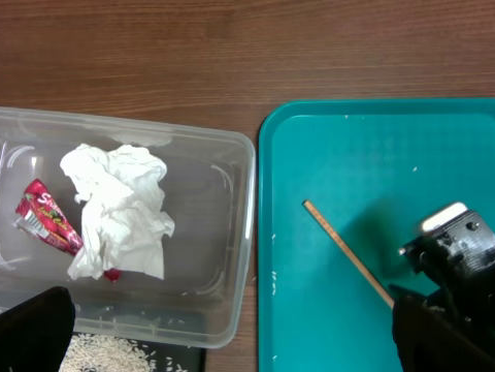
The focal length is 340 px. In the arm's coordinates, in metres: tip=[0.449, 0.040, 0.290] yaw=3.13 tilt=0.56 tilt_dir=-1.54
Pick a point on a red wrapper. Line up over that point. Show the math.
Red wrapper: pixel (42, 222)
Where the gripper would land: (239, 249)
Gap right in the image: about -0.209 m
Gap up in the image: about 0.022 m
Image right, in the arm's axes = (cos(yaw), sin(yaw)) = (cos(3.13), sin(3.13)) = (-1.000, 0.012)
Image up, in the arm's axes = (-sin(yaw), cos(yaw)) = (-0.012, -1.000)
Move = gap right * image right + gap up * image up = -0.209 * (-1.000, 0.012) + 0.022 * (-0.012, -1.000) = (0.209, -0.025) m
Goal = tip + move = (0.449, 0.040) + (0.209, -0.025) = (0.658, 0.015) m
Distance to move = sqrt(0.209^2 + (-0.025)^2) = 0.210 m
Lined up already (within 0.02 m)? 0.210 >= 0.02, so no
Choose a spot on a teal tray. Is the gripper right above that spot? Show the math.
Teal tray: pixel (384, 158)
Where the gripper would land: (239, 249)
Gap right in the image: about 0.166 m
Gap up in the image: about 0.097 m
Image right, in the arm's axes = (cos(yaw), sin(yaw)) = (cos(3.13), sin(3.13)) = (-1.000, 0.012)
Image up, in the arm's axes = (-sin(yaw), cos(yaw)) = (-0.012, -1.000)
Move = gap right * image right + gap up * image up = 0.166 * (-1.000, 0.012) + 0.097 * (-0.012, -1.000) = (-0.167, -0.095) m
Goal = tip + move = (0.449, 0.040) + (-0.167, -0.095) = (0.282, -0.055) m
Distance to move = sqrt((-0.167)^2 + (-0.095)^2) = 0.192 m
Lined up (within 0.02 m)? 0.192 >= 0.02, so no
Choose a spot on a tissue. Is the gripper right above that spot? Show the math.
Tissue: pixel (116, 176)
Where the gripper would land: (239, 249)
Gap right in the image: about -0.130 m
Gap up in the image: about 0.070 m
Image right, in the arm's axes = (cos(yaw), sin(yaw)) = (cos(3.13), sin(3.13)) = (-1.000, 0.012)
Image up, in the arm's axes = (-sin(yaw), cos(yaw)) = (-0.012, -1.000)
Move = gap right * image right + gap up * image up = -0.130 * (-1.000, 0.012) + 0.070 * (-0.012, -1.000) = (0.129, -0.072) m
Goal = tip + move = (0.449, 0.040) + (0.129, -0.072) = (0.578, -0.032) m
Distance to move = sqrt(0.129^2 + (-0.072)^2) = 0.148 m
Lined up (within 0.02 m)? 0.148 >= 0.02, so no
